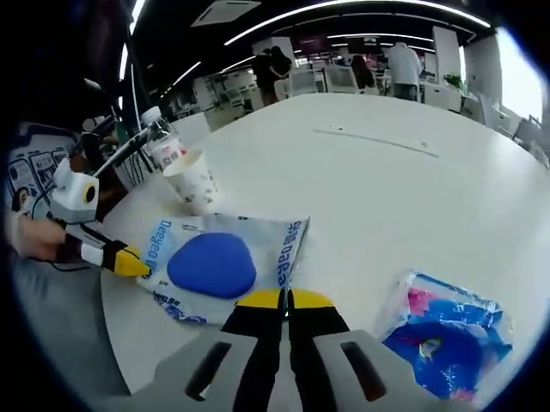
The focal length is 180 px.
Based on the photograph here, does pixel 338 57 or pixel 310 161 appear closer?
pixel 310 161

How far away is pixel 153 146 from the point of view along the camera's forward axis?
218mm

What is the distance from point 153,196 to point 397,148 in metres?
0.535

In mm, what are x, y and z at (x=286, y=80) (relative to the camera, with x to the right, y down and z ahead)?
(54, -1974, 2283)

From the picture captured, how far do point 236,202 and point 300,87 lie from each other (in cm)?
275.0

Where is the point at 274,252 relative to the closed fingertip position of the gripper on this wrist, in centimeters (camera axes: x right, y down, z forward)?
(-1.9, -1.3, 4.2)

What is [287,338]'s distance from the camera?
0.113 metres

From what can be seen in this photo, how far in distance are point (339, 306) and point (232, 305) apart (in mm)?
89

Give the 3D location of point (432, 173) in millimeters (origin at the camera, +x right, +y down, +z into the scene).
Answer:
(232, -54, 207)

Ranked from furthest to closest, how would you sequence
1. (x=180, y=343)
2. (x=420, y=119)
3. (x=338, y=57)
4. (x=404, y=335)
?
(x=338, y=57)
(x=420, y=119)
(x=180, y=343)
(x=404, y=335)

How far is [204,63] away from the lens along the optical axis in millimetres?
3614

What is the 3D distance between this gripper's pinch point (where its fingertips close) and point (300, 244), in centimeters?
4.5

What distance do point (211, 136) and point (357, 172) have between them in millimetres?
548

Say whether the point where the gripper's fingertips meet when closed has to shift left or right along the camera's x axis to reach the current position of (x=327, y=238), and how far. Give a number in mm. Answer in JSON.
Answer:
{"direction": "right", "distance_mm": 33}

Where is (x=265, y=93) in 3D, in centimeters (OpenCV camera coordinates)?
(-32.6, -219.3, 296.2)

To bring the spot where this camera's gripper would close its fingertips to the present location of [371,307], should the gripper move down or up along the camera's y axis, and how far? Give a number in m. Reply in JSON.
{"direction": "down", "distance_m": 0.023}

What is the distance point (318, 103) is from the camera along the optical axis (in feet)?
2.118

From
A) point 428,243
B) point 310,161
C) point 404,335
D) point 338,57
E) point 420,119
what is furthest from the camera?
point 338,57

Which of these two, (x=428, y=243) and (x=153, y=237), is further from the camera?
(x=153, y=237)

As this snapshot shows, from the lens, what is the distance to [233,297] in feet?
0.467

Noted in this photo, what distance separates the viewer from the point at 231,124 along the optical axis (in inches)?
26.34

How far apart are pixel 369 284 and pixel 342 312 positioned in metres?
0.033

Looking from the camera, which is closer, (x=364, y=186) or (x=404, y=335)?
(x=404, y=335)

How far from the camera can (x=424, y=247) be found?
0.137 meters

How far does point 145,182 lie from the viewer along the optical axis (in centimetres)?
45.5

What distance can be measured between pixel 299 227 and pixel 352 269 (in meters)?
0.067

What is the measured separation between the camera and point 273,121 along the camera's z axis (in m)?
0.541
